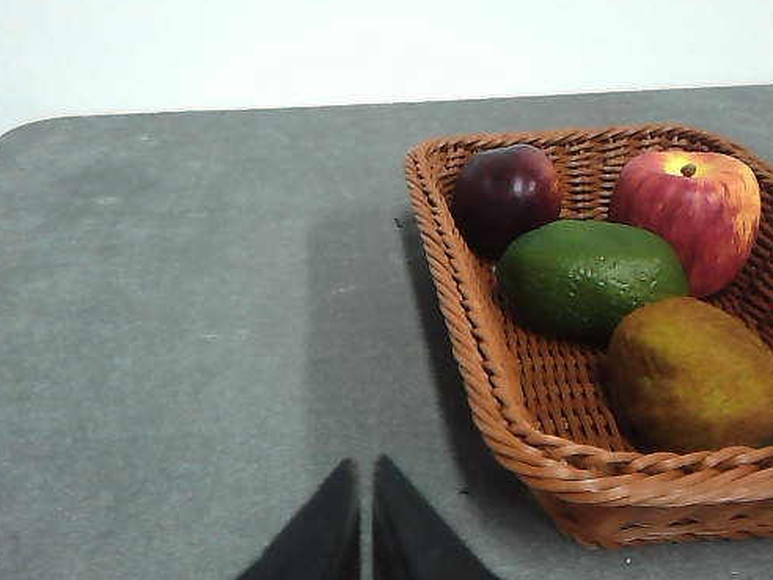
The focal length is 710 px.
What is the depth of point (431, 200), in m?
0.364
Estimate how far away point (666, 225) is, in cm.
33.7
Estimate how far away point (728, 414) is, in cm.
24.5
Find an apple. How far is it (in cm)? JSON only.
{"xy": [692, 197], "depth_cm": 33.2}
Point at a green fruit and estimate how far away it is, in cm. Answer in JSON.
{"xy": [572, 275], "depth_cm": 31.3}
